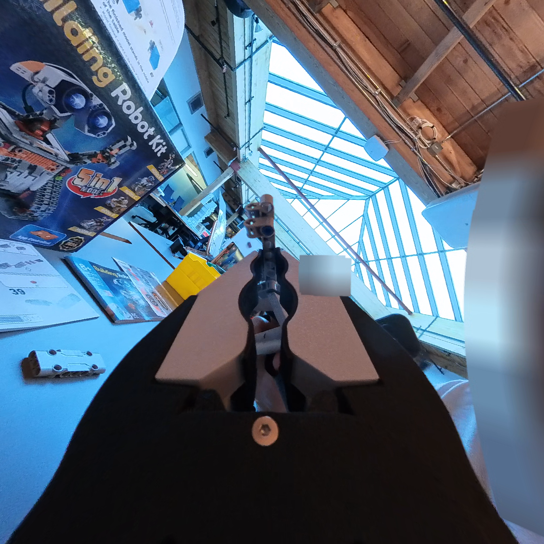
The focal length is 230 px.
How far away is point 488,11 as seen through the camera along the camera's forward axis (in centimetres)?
166.4

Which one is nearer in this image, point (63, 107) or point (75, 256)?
point (63, 107)

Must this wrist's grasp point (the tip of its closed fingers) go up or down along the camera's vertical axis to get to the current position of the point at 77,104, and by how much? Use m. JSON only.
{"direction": "up", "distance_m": 0.134}

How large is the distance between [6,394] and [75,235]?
0.24 meters

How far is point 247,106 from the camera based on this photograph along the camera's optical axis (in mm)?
4982

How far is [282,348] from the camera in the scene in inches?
2.98

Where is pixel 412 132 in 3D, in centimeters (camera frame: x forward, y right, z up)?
(240.5, 148.2, 147.3)

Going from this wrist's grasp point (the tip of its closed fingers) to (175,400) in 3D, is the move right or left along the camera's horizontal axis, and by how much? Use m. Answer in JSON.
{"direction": "left", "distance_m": 0.025}

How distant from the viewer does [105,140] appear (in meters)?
0.24

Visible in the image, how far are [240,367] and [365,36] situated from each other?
352.6 cm

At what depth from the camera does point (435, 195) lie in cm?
243.9

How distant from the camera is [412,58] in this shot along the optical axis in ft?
7.29

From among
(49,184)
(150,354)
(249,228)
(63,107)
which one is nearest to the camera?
(150,354)

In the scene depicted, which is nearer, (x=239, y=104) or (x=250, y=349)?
(x=250, y=349)

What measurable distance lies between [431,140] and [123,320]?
3231mm

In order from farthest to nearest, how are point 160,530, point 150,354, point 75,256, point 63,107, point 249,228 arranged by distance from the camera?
point 75,256 > point 63,107 > point 249,228 > point 150,354 > point 160,530

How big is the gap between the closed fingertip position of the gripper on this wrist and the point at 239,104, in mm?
5742

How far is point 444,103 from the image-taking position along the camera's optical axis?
2.29 metres

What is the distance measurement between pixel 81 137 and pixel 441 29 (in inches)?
118.54

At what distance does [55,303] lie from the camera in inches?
9.57

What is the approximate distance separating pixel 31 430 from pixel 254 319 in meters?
0.17

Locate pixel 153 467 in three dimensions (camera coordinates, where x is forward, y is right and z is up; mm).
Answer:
(45, -23, -39)

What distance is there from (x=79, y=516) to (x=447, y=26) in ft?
10.27

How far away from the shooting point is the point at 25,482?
12.7 cm

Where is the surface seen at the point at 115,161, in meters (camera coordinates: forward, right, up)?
(0.273, -0.187, 0.132)

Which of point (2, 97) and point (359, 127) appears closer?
point (2, 97)

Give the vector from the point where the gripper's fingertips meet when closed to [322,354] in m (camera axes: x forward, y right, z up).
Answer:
(-0.082, 0.016, -0.040)
